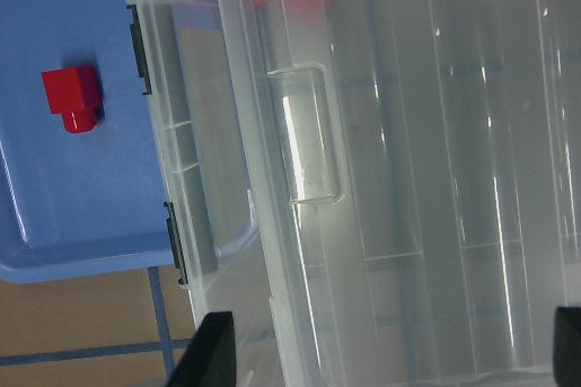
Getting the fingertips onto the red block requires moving 0.251 meters to the left, 0.058 meters up and 0.290 meters forward.
